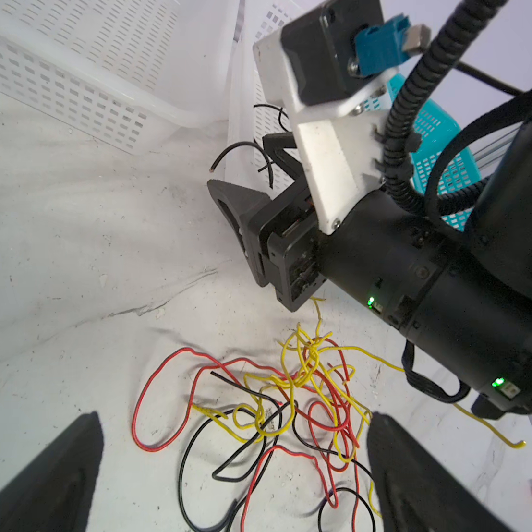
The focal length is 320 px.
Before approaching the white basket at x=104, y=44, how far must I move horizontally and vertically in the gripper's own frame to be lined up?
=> Left by 14.5 cm; up by 11.7 cm.
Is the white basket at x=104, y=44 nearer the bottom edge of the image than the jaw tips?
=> No.
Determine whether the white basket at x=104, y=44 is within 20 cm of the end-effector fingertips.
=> No.
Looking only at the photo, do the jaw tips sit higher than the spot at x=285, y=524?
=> Yes.
